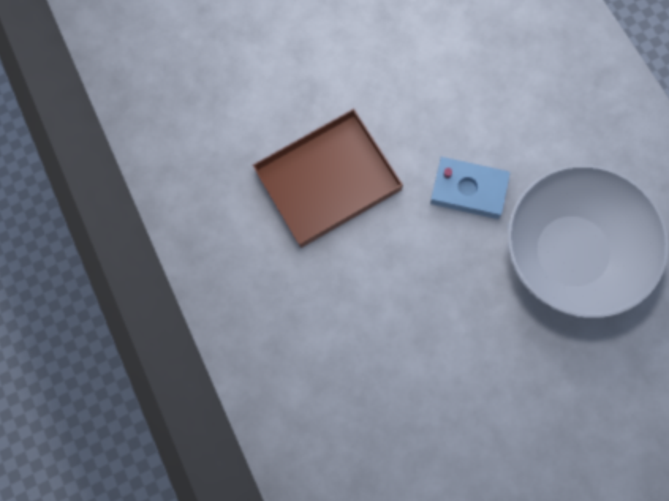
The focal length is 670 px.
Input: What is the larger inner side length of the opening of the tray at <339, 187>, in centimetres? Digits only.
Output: 20
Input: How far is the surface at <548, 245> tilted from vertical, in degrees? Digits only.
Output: 90
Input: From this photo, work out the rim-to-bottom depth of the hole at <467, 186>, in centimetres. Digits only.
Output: 2
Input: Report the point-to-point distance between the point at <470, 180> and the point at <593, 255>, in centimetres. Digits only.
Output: 24
